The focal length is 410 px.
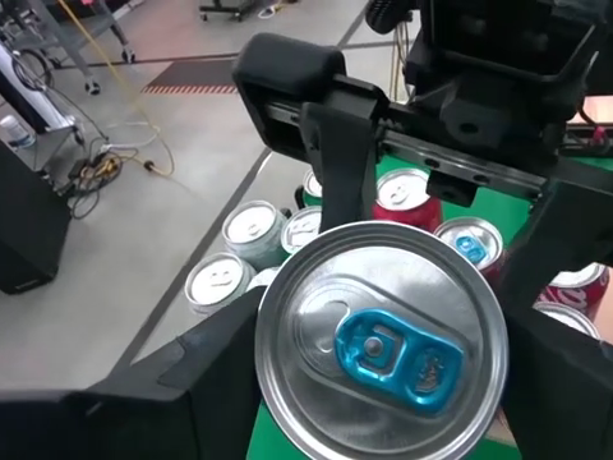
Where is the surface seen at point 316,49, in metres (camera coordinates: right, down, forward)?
(0.004, -0.066, 0.152)

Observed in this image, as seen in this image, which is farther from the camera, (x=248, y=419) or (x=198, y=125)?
(x=198, y=125)

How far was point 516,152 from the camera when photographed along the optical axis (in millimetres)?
142

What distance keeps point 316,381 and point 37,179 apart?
288.7cm

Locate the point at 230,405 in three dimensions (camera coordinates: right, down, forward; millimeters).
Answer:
(-14, 32, 76)

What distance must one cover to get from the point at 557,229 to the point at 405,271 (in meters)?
0.067

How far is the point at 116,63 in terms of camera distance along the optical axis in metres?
4.258

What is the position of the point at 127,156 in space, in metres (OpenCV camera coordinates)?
(-1.228, -0.505, 2.944)

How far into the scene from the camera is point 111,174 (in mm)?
2843

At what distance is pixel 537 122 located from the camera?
0.136 m

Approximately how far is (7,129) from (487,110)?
12.590 feet

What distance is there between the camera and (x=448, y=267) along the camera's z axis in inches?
3.53

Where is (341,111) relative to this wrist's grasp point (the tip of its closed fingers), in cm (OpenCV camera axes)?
(-0.6, -6.1, 3.5)

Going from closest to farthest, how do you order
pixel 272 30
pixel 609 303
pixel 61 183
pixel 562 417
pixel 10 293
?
pixel 562 417
pixel 609 303
pixel 10 293
pixel 61 183
pixel 272 30

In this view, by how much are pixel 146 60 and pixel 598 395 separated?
4589mm

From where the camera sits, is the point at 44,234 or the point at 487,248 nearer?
the point at 487,248

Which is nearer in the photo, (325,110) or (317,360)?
(317,360)

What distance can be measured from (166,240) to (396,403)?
7.417ft

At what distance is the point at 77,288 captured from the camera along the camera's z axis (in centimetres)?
216.9

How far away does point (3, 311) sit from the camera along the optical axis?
2.209m

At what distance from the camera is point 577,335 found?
74 mm

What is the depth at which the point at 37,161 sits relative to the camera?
118.66 inches

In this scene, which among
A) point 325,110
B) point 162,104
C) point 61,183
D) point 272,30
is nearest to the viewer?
point 325,110

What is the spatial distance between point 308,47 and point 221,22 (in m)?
4.607

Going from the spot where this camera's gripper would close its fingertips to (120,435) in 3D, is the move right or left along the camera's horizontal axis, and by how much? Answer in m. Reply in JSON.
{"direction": "left", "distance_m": 0.038}

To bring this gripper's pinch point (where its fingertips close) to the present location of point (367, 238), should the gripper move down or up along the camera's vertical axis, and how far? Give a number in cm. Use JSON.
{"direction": "up", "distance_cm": 1.8}

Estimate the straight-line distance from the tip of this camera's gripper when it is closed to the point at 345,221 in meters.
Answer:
0.044
